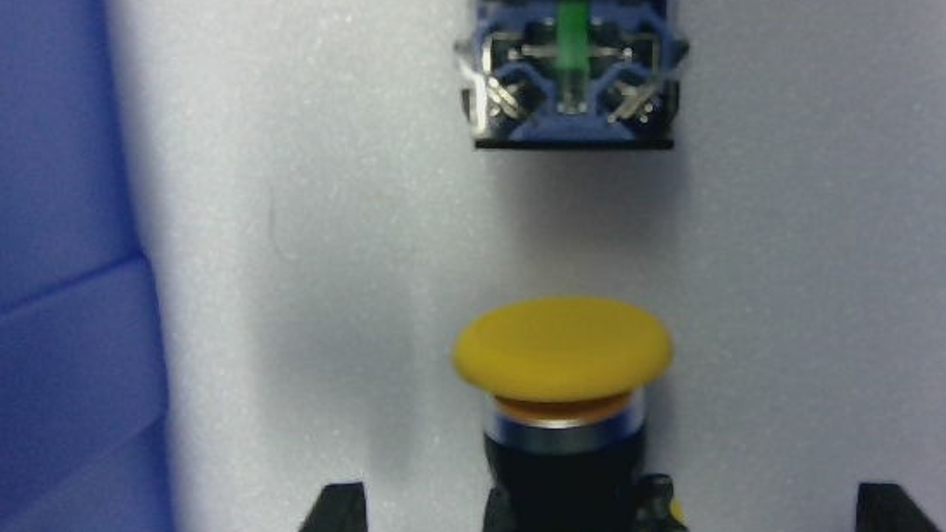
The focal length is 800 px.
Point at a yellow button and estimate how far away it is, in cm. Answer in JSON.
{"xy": [542, 348], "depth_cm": 13.8}
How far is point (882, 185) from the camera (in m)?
0.159
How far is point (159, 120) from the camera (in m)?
0.157
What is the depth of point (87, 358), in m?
0.139
